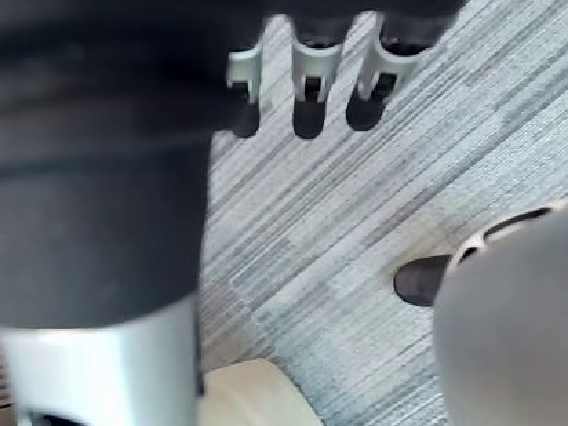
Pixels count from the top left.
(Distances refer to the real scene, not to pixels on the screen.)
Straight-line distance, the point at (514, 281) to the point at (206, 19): 159 mm.
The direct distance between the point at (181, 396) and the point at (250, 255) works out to 569 mm.
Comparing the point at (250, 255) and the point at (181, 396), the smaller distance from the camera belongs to the point at (181, 396).
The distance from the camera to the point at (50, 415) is 79 mm.
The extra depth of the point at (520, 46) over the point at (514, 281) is 411 mm.
